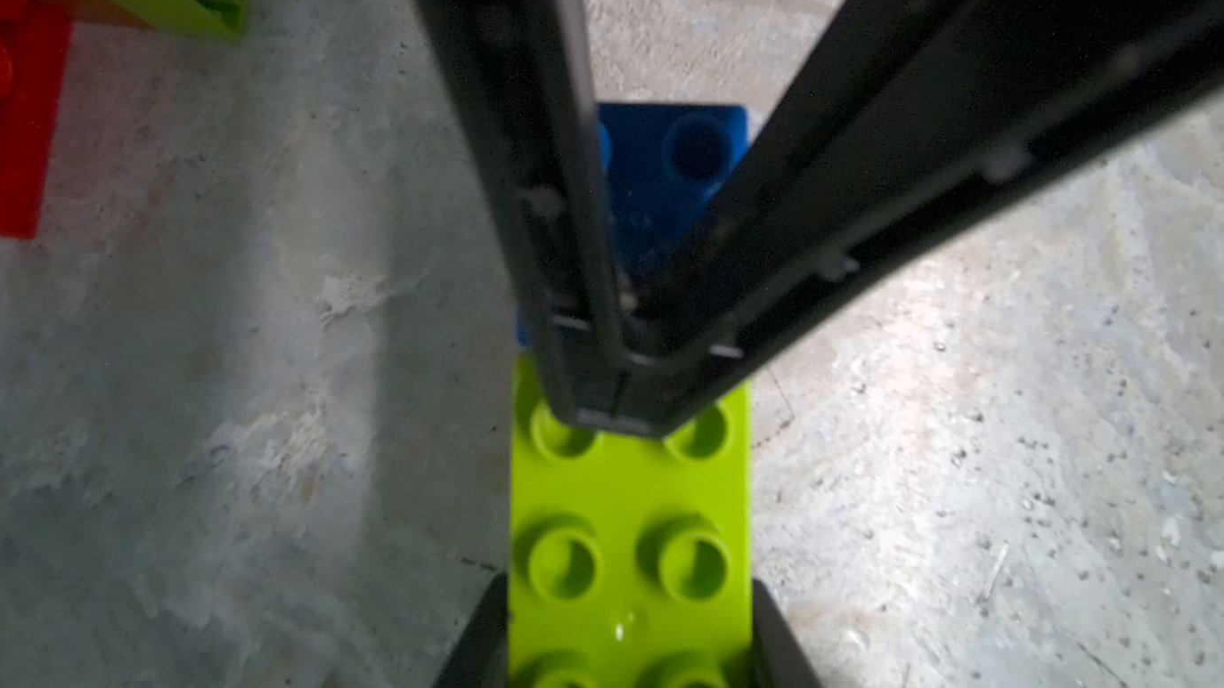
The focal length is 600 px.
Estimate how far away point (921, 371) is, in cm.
13.9
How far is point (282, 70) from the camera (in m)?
0.138
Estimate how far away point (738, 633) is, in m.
0.077
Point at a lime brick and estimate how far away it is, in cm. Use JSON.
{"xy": [629, 563], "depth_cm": 7.9}
